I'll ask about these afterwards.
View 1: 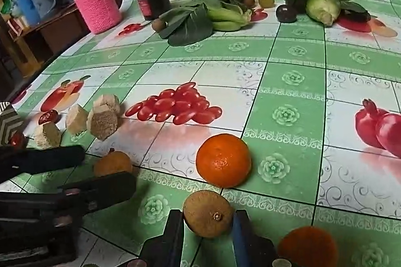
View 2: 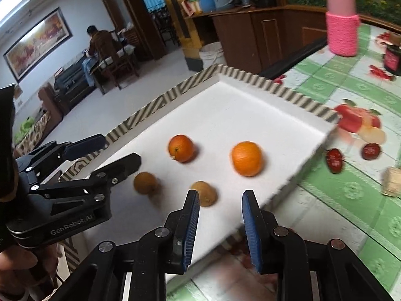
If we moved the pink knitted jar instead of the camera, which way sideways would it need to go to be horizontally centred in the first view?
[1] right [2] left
[1]
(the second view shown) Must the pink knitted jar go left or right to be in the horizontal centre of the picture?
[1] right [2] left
[2]
